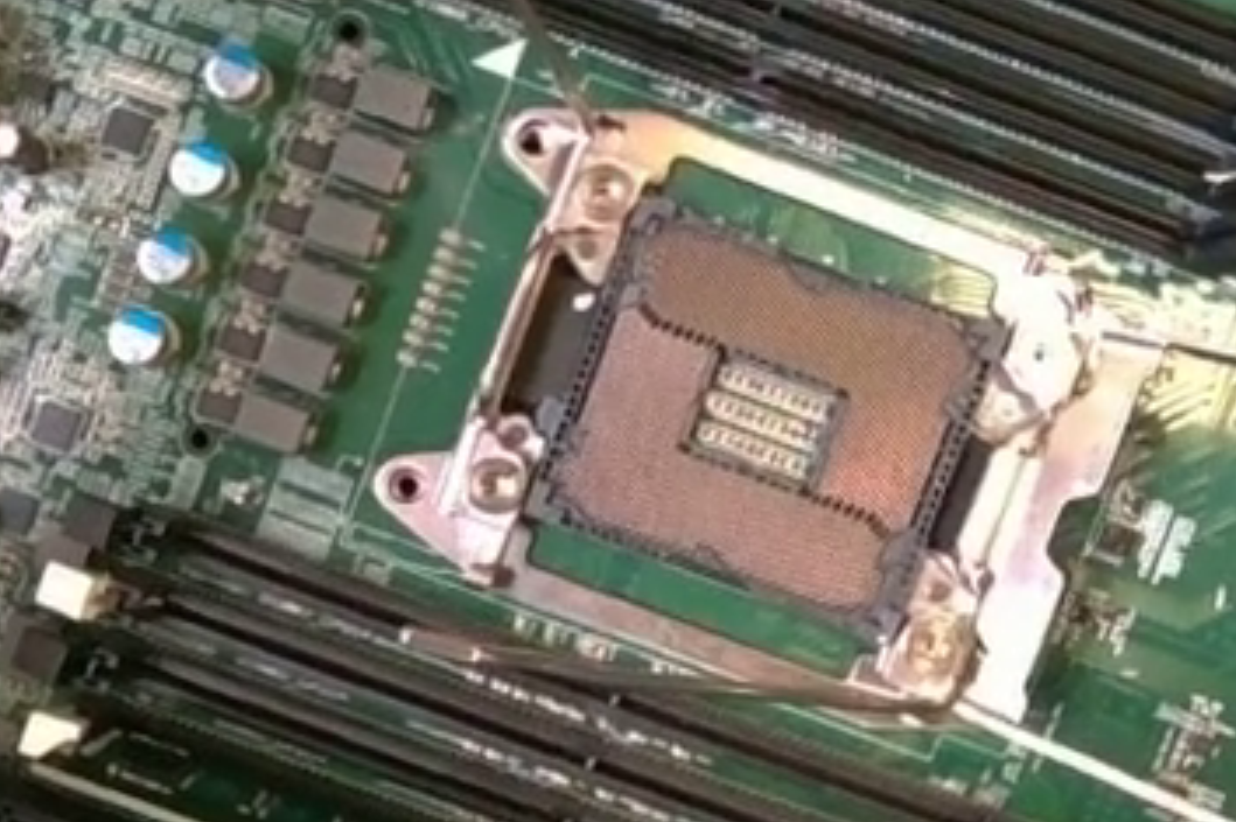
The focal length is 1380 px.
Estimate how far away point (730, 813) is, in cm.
20.8
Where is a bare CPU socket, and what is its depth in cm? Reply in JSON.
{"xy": [782, 404], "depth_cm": 21.0}
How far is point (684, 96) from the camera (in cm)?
21.0
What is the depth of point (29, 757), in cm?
19.4
